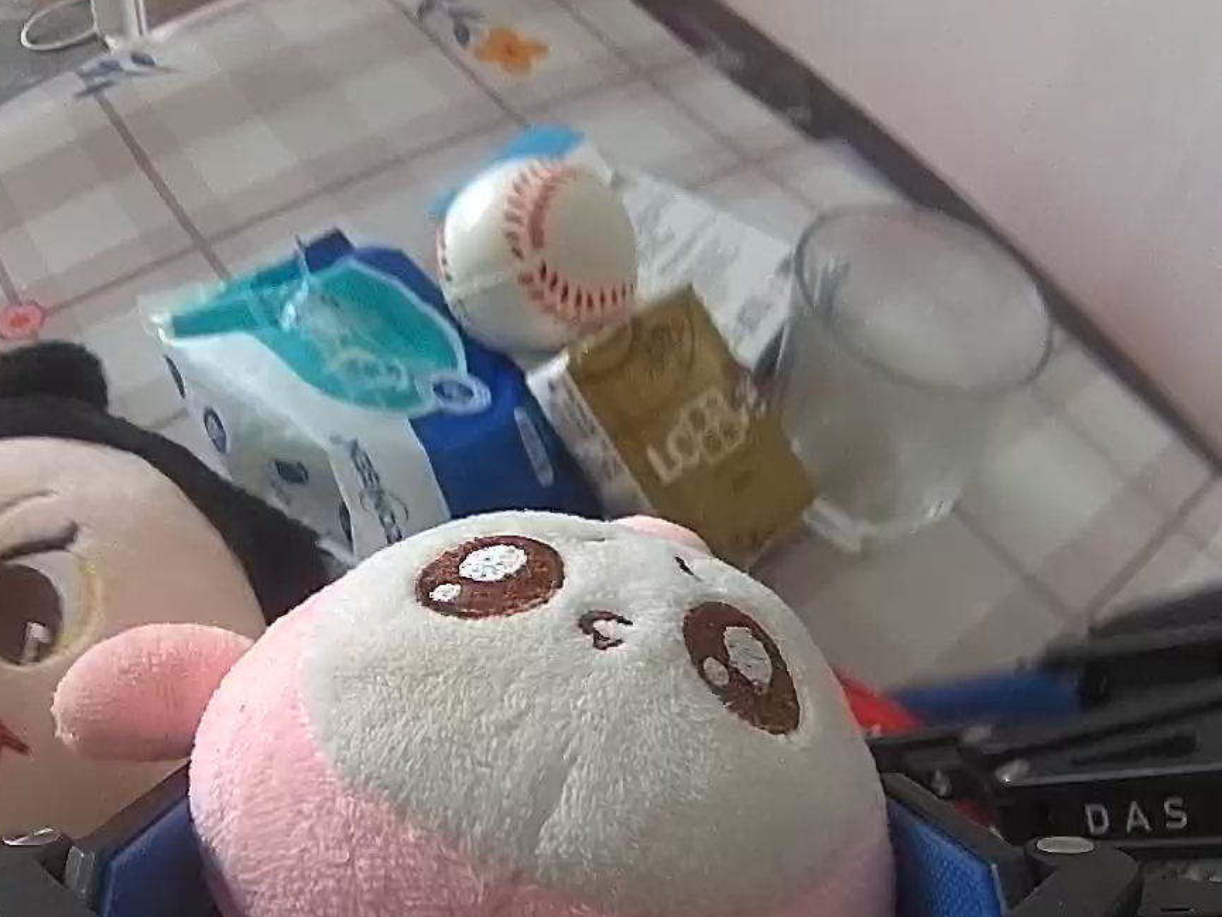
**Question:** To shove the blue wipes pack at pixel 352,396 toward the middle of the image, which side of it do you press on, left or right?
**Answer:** left

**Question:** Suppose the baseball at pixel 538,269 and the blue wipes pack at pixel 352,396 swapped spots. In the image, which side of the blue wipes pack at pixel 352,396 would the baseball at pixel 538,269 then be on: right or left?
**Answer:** left

